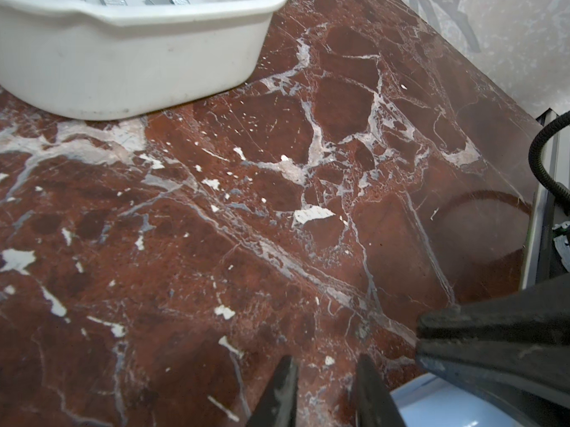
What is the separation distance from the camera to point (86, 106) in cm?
15.0

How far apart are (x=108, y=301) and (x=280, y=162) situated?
11.3 centimetres

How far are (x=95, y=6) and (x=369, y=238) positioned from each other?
16.5 centimetres

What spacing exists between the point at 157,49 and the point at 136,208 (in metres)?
0.070

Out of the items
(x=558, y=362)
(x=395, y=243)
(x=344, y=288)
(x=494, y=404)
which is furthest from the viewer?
(x=395, y=243)

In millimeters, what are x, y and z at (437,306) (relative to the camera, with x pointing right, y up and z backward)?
(99, -56, -171)

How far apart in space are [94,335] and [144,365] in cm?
2.2

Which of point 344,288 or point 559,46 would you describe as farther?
point 559,46

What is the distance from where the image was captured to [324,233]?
0.174m

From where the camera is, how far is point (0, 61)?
0.132 metres

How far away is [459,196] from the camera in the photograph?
0.230 metres

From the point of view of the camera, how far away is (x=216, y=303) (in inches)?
5.48

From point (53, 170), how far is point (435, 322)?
7.13 inches

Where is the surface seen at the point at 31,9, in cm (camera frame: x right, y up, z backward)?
(-8.2, 6.3, -10.6)

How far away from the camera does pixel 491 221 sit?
227 millimetres

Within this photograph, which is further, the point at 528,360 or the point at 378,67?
the point at 378,67

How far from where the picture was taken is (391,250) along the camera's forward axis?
7.18 inches

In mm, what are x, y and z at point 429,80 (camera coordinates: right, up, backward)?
(175, 149, -316)

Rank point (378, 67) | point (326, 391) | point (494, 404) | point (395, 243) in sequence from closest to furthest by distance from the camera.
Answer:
point (494, 404) → point (326, 391) → point (395, 243) → point (378, 67)

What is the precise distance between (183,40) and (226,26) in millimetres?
23

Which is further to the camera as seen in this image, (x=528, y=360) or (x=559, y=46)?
(x=559, y=46)

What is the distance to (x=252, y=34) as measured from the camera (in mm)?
168

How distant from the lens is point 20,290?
4.91 inches
